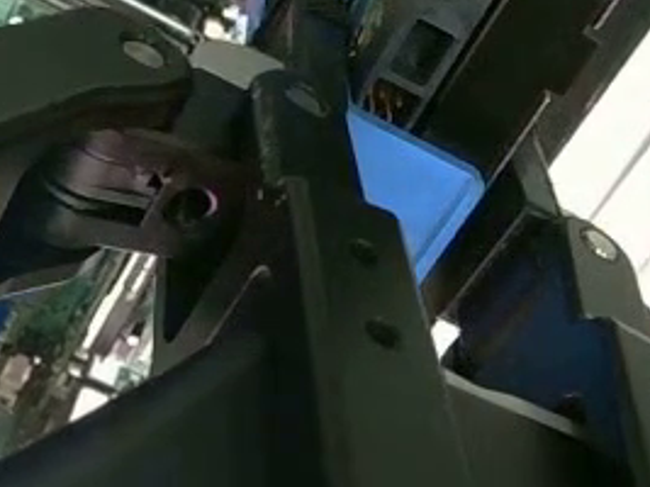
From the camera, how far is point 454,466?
0.073 meters

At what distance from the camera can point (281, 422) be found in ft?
0.253

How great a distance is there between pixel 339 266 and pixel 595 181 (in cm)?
40.5

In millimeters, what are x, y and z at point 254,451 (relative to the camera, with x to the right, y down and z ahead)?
(-5, 16, 76)

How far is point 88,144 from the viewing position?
10.2 centimetres

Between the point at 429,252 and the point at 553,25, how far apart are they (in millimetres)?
34

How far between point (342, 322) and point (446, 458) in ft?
0.047

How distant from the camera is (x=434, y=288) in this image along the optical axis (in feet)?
0.446

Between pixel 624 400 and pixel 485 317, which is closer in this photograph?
pixel 624 400

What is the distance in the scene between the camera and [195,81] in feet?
0.383

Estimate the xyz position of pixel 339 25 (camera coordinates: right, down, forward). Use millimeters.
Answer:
(2, -33, 145)

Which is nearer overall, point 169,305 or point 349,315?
point 349,315

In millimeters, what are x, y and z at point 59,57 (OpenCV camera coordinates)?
(-28, -20, 100)

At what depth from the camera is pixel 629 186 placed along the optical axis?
471 mm

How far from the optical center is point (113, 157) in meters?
0.106

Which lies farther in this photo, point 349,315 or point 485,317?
point 485,317

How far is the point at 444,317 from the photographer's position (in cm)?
13.7

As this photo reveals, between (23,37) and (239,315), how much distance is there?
37 mm

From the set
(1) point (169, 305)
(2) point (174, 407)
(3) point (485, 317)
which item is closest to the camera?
(2) point (174, 407)

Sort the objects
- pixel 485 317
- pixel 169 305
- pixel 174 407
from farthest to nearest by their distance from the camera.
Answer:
pixel 485 317
pixel 169 305
pixel 174 407

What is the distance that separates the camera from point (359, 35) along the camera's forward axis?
0.465 ft

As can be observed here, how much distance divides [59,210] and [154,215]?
11 millimetres

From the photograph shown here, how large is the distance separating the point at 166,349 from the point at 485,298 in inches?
1.83
